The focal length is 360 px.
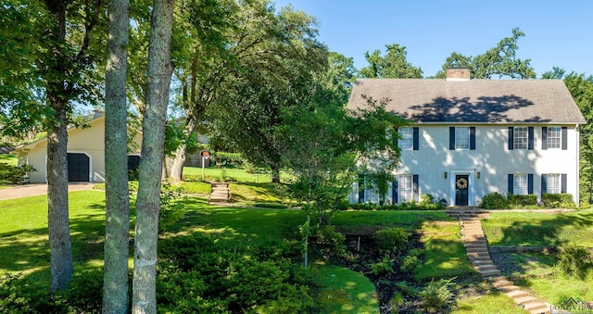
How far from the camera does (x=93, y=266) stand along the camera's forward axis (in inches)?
385

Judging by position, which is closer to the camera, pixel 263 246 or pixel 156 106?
pixel 156 106

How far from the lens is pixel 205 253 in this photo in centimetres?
929

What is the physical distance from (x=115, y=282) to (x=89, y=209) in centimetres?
1138

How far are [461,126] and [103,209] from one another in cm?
1904

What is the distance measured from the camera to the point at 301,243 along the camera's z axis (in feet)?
38.3

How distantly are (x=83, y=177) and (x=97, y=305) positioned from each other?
22.0 meters

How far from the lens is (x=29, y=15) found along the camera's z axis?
22.8ft

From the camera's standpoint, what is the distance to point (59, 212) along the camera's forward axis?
7.89 metres

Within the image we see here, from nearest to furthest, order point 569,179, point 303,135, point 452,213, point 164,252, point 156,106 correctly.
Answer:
point 156,106, point 164,252, point 303,135, point 452,213, point 569,179

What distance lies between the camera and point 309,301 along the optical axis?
8.55 metres

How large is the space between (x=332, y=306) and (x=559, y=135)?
1868 centimetres

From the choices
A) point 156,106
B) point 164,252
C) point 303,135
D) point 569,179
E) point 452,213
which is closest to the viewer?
point 156,106

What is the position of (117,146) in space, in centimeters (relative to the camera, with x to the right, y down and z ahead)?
(-314, -18, 628)

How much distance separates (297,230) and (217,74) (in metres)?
11.8

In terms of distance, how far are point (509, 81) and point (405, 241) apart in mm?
15971

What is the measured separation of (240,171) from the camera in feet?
141

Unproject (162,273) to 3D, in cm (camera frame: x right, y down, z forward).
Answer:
(-297, 259, 795)

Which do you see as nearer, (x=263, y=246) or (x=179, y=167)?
(x=263, y=246)

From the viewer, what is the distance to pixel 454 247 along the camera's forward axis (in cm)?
1408

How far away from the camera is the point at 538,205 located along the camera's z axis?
2020 cm

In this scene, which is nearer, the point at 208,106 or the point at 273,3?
the point at 273,3

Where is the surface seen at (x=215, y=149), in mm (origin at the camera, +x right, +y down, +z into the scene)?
(-8331, -762, 36875)
